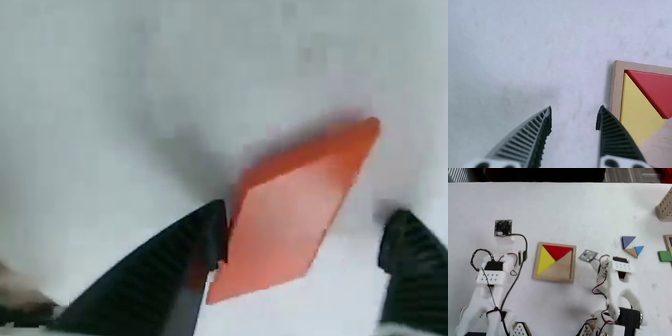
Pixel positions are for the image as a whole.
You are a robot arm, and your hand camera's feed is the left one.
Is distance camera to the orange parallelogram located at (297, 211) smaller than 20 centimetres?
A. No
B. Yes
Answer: B. Yes
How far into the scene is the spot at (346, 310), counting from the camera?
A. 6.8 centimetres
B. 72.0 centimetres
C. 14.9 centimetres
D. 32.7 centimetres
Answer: C. 14.9 centimetres
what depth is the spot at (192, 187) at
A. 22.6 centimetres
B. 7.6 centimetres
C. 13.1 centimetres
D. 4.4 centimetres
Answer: C. 13.1 centimetres
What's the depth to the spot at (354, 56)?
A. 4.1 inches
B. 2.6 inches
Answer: A. 4.1 inches
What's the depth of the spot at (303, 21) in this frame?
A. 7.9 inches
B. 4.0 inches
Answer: B. 4.0 inches
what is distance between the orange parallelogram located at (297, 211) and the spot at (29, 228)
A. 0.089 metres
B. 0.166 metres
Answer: A. 0.089 metres
